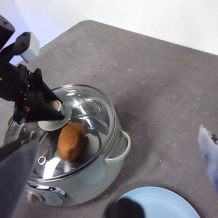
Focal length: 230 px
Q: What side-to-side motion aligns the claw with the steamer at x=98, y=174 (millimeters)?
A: left: 43 mm
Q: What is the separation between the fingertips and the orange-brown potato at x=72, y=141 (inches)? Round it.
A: 16 in
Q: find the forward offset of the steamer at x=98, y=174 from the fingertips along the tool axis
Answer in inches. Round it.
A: 10 in
